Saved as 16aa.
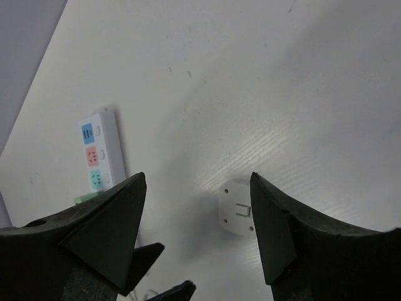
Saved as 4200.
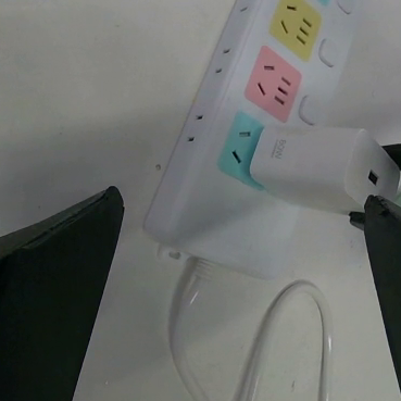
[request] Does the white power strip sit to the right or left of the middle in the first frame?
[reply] left
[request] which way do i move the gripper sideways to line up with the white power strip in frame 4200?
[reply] right
